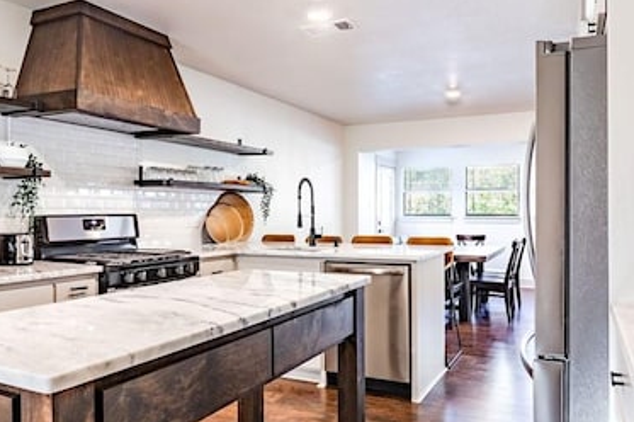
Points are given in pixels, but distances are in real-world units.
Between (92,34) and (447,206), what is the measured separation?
23.9 feet

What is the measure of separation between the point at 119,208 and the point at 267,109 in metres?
2.43

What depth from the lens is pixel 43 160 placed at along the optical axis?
3.57m

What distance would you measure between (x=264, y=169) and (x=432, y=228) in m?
4.48

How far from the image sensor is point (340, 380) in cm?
237

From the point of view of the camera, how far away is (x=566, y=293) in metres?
1.93

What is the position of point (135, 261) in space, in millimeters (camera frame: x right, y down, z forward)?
(-1137, 315, 3417)

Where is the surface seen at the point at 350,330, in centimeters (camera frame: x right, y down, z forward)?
(15, 53, 238)

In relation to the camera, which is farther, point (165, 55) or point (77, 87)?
point (165, 55)

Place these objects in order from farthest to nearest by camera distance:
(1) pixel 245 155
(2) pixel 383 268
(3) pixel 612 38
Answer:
(1) pixel 245 155 > (2) pixel 383 268 > (3) pixel 612 38

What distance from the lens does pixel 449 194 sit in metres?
9.56

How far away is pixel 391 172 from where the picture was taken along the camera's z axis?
9809 mm

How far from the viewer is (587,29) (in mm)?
3173

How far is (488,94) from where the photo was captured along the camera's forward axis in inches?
234

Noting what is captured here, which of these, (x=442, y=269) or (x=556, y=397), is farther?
(x=442, y=269)

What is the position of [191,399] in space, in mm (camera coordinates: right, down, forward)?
(-328, 491, 1423)

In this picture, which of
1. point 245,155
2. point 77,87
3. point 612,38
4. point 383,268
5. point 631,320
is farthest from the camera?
point 245,155

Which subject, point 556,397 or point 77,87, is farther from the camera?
point 77,87

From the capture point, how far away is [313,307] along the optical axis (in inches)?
81.2

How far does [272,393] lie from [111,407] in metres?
2.73

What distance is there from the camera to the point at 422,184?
981cm

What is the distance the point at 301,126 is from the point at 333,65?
2088mm

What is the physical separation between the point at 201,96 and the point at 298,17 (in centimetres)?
174
